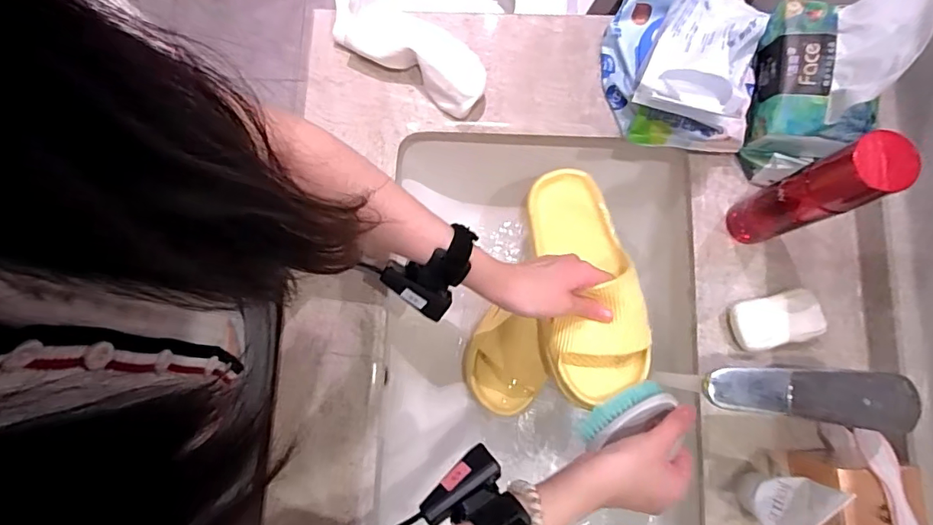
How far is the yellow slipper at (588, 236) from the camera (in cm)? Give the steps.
Opposite edges: (564, 168), (608, 400)
Physical size across the view ≈ 23.6 cm
Size in the image = √((608 - 564)² + (400 - 168)²) = 236 px
Focal length ≈ 500 px
Distance = focal length · physical size / size in the image = 500 · 23.6 / 236 = 50.0 cm
